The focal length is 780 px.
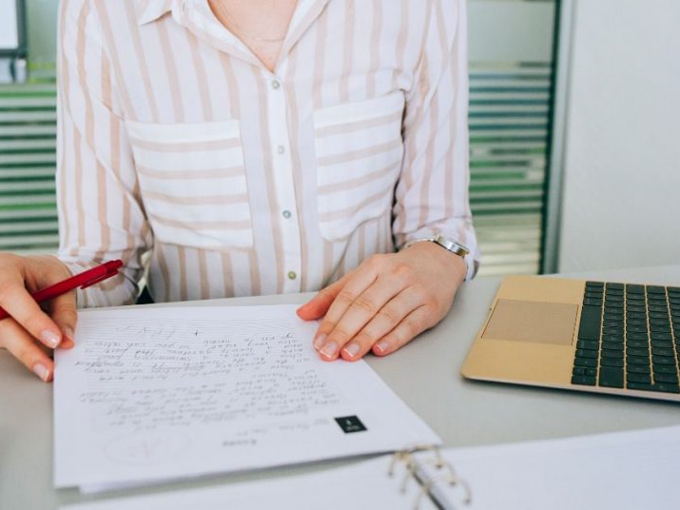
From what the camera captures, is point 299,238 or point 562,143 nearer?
point 299,238

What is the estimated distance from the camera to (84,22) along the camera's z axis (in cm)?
105

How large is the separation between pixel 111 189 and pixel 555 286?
0.60 meters

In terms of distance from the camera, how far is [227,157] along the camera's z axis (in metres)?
1.08

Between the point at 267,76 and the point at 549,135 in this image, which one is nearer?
the point at 267,76

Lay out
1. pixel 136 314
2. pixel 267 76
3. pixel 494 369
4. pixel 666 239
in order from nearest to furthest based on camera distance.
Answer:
pixel 494 369, pixel 136 314, pixel 267 76, pixel 666 239

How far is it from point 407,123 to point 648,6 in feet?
3.78

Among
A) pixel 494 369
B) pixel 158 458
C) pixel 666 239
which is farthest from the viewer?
pixel 666 239

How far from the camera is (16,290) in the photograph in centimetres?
74

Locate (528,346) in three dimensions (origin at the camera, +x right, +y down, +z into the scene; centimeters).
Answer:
(18, 9, 73)

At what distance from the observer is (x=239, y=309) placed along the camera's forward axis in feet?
2.76

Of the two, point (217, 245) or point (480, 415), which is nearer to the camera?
point (480, 415)

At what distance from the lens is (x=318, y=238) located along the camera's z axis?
1.14 meters

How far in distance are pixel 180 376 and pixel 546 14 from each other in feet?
6.13

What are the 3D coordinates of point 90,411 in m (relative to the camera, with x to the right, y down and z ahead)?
(-0.19, 0.12, 0.61)

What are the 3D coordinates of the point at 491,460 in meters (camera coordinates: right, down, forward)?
(0.10, 0.14, 0.52)

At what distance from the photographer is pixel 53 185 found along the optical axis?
2.07m

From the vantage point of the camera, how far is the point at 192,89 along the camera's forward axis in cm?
107

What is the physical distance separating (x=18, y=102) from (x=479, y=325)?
5.23ft

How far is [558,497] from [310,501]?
6.0 inches

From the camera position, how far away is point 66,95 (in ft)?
3.47

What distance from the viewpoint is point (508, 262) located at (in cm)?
239

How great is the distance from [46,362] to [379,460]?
343 mm
